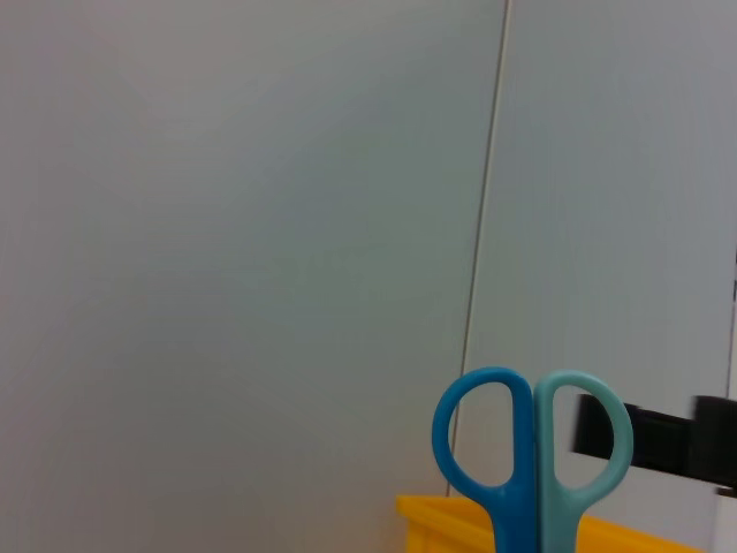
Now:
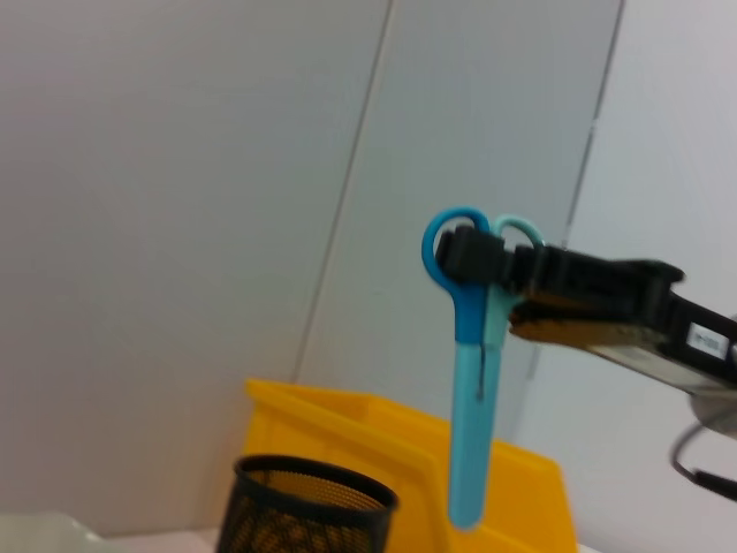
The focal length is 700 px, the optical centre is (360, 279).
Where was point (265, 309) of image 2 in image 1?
[407, 419]
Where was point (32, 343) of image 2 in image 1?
[188, 481]
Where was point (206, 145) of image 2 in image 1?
[330, 268]
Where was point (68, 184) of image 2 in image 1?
[207, 326]
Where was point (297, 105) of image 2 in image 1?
[414, 214]
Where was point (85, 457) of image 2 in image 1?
out of view
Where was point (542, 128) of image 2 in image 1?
[687, 186]
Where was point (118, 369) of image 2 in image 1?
[269, 496]
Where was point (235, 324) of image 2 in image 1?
[379, 438]
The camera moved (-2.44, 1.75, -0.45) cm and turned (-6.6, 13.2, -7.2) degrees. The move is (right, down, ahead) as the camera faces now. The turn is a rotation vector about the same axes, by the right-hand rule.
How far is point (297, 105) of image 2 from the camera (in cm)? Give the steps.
Match in image 1: (414, 214)
Lens distortion: small
Without the rotation = (414, 214) rotated by (6.6, -13.2, 7.2) degrees = (265, 128)
Shift in x = 265 - 297 = -32 px
Pixels from centre = 265 - 360 = -95 px
Depth = (focal length * move right - pixels from centre * move ahead) / shift = (700 * (-2.44) - (-95) * (-0.45)) / (-32) = (-1708 - 42.75) / (-32) = -1750.75 / (-32) = 54.7 cm
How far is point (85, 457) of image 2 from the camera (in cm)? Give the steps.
Match in image 1: out of view, so can't triangulate
Estimated depth ≈ 45.7 cm
